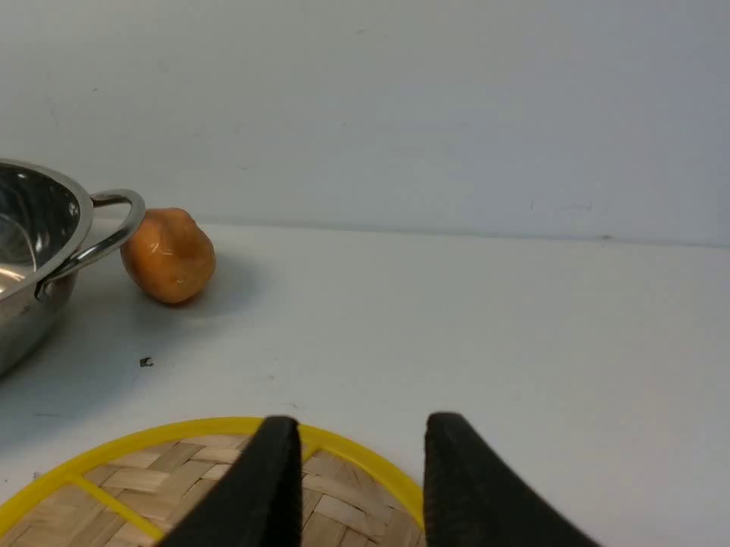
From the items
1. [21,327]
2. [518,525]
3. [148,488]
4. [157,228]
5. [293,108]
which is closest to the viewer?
[518,525]

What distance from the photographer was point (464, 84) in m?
0.525

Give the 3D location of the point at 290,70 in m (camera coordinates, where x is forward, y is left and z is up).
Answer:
(0.529, 0.057, 0.156)

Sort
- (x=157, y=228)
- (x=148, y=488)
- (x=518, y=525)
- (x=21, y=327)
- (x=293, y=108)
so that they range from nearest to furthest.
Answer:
1. (x=518, y=525)
2. (x=148, y=488)
3. (x=21, y=327)
4. (x=157, y=228)
5. (x=293, y=108)

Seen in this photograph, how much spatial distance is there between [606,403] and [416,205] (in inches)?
9.60

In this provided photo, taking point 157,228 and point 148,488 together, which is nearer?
point 148,488

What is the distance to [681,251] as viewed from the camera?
22.45 inches

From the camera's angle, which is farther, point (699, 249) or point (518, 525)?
point (699, 249)

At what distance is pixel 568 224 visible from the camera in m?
0.579

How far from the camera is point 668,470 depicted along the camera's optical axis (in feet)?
1.155

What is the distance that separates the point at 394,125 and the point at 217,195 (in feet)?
0.539

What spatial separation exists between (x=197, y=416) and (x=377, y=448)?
10.2cm

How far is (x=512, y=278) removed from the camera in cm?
52.4

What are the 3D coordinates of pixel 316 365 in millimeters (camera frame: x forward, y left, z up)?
(422, 30, -57)

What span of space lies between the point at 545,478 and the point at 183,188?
38.8 cm

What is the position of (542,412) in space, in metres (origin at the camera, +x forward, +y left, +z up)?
(0.388, -0.099, -0.078)

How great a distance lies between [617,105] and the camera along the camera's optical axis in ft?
1.723

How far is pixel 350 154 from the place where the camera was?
562 mm

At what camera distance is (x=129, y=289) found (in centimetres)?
49.5

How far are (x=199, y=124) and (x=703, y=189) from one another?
0.404 meters

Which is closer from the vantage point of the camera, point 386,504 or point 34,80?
point 386,504

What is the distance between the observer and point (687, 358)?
439 millimetres

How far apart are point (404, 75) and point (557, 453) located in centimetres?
30.2
